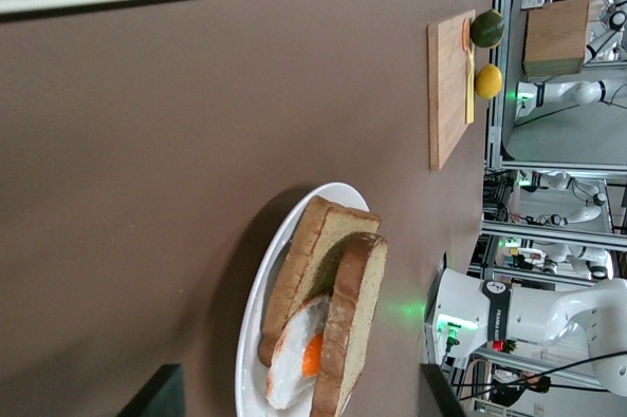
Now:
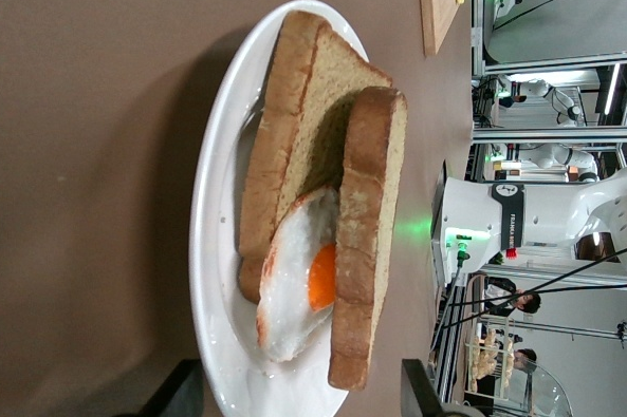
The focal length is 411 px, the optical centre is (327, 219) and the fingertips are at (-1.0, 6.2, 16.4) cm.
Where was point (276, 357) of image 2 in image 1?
[275, 405]
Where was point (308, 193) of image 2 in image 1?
[311, 299]
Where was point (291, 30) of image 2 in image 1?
[311, 208]
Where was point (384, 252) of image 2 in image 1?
[358, 342]
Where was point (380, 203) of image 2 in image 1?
[352, 315]
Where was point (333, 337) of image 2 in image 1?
[314, 397]
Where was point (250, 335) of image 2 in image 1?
[261, 388]
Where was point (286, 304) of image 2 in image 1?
[286, 370]
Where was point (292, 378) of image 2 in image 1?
out of view
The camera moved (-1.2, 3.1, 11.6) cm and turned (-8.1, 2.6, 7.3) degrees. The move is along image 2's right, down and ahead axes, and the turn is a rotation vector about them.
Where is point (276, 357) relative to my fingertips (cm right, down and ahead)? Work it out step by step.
In image 1: (275, 405)
Lens distortion: small, but the parallax is too slight for a reliable depth
Depth ≈ 19.5 cm
Right of the camera = (x − centre x) × depth / focal length = (276 − 327) × 19.5 / 411 = -2.4 cm
Down from the camera = (y − centre y) × depth / focal length = (357 − 219) × 19.5 / 411 = 6.5 cm
From the fingertips = (right, down, depth) − fingertips = (-2.4, 6.5, 19.5) − (-1.0, 6.2, 16.4) = (-1.4, 0.3, 3.1) cm
Is that point where the fingertips would close? no
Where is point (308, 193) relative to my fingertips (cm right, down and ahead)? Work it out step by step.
In image 1: (311, 299)
Lens distortion: small
Corrected for the turn = (311, 299) rotated by (8.1, -2.6, -7.3) degrees = (299, 243)
Parallax in y = 243 − 193 = 50 px
Pixels from centre = 243 − 219 = 24 px
Depth = (focal length × move down − pixels from centre × move ahead) / parallax = (411 × 3.1 − 24 × 11.6) / 50 = (1274.1 − 278.4) / 50 = 995.7 / 50 = 19.9 cm
Right of the camera = (x − centre x) × depth / focal length = (308 − 327) × 19.9 / 411 = -0.9 cm
Down from the camera = (y − centre y) × depth / focal length = (193 − 219) × 19.9 / 411 = -1.3 cm
From the fingertips = (right, down, depth) − fingertips = (-0.9, -1.3, 19.9) − (-1.0, 6.2, 16.4) = (0.1, -7.5, 3.5) cm
Is that point where the fingertips would close? no
